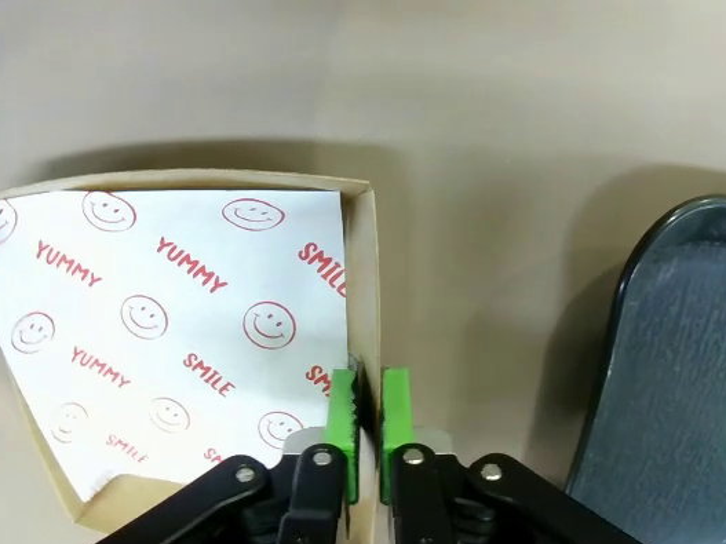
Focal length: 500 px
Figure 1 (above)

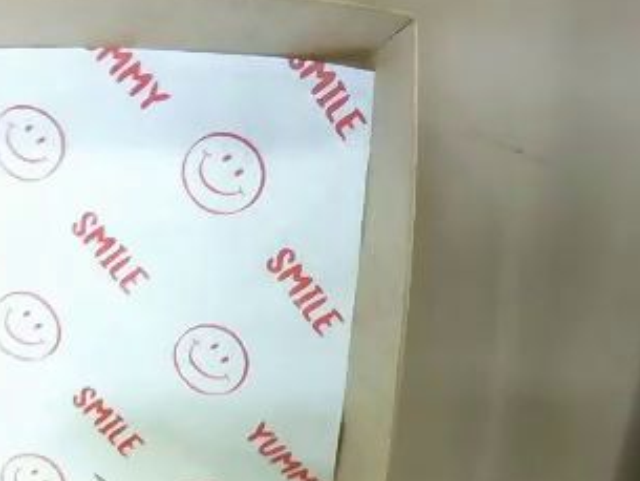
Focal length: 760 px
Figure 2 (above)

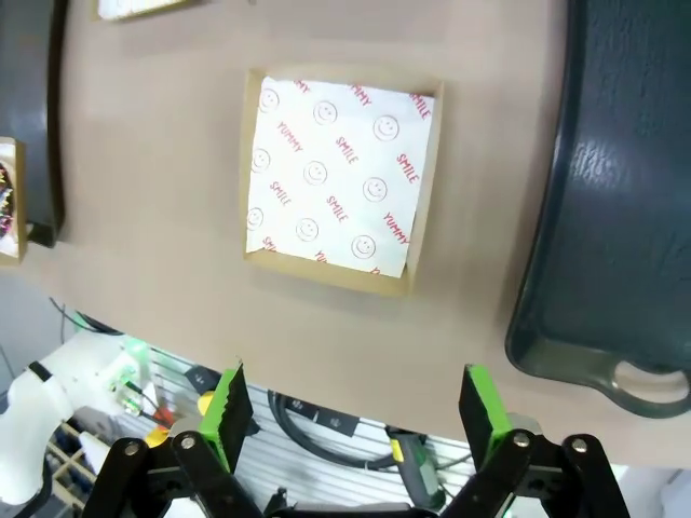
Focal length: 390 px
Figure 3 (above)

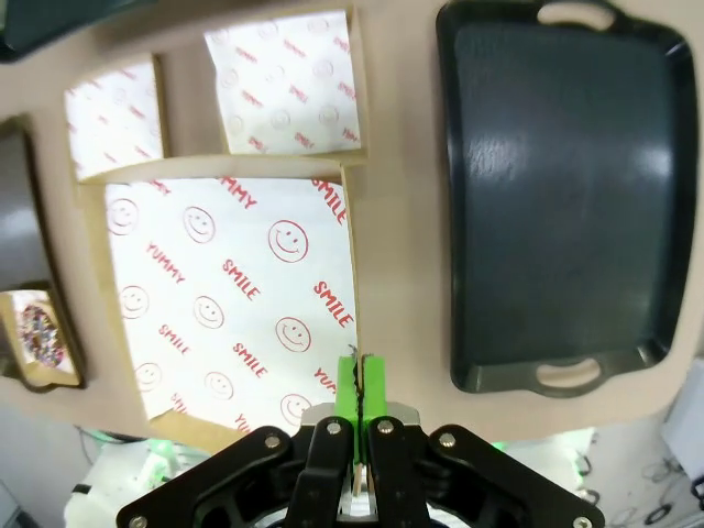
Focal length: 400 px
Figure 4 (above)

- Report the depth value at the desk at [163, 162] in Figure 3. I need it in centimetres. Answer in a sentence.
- The desk at [163, 162] in Figure 3 sits about 31.2 centimetres away.
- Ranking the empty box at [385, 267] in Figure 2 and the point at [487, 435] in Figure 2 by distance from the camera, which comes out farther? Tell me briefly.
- Farther: the point at [487, 435] in Figure 2
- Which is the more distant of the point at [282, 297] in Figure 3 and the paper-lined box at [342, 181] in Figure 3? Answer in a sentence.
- That would be the point at [282, 297] in Figure 3.
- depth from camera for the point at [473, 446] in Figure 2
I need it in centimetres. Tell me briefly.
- Close to 17.5 centimetres.
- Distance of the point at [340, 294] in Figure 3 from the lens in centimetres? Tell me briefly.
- Looks like 30.7 centimetres.
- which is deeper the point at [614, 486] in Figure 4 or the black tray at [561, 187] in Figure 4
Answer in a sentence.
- The point at [614, 486] in Figure 4, it's more distant.
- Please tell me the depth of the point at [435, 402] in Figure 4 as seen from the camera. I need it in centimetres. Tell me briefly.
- Looks like 44.5 centimetres.
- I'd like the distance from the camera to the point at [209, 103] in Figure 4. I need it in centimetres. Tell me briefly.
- Approximately 34.5 centimetres.
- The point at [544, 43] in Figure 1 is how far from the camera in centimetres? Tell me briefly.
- Roughly 12.8 centimetres from the viewpoint.
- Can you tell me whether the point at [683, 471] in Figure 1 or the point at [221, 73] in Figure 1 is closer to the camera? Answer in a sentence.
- That would be the point at [221, 73] in Figure 1.
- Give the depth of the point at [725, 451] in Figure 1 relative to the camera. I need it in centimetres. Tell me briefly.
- Around 16.3 centimetres.
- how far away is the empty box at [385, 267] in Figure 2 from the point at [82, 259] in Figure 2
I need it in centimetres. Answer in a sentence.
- The distance is about 6.8 centimetres.
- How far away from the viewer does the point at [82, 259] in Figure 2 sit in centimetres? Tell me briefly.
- 16.6 centimetres from the camera.
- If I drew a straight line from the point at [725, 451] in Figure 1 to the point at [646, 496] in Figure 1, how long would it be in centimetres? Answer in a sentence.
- That's roughly 4.0 centimetres.
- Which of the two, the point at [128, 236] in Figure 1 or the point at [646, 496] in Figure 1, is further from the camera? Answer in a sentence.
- It would be the point at [646, 496] in Figure 1.
